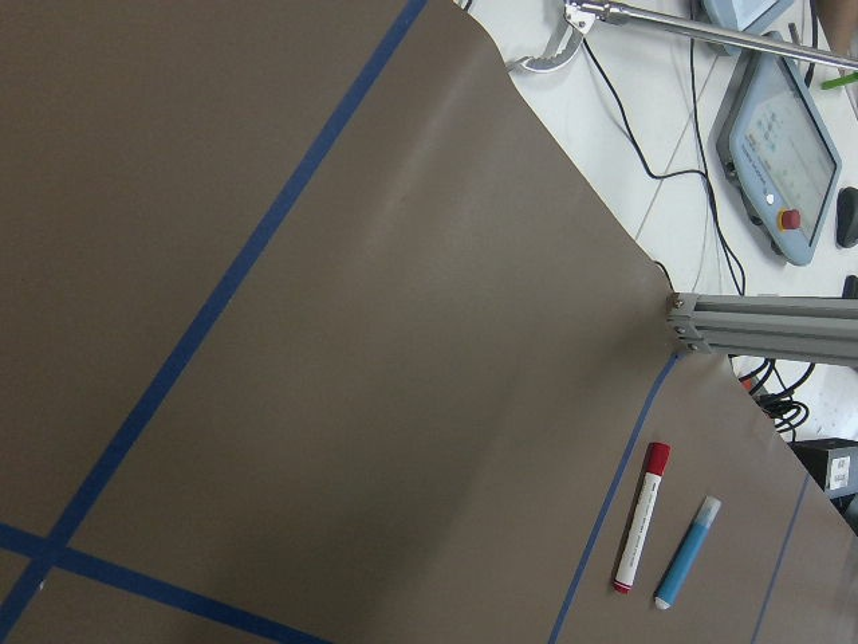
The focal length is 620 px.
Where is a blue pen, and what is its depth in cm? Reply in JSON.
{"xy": [684, 560], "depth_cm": 64.2}
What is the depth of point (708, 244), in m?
0.846
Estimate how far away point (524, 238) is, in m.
0.481
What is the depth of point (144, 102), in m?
0.310
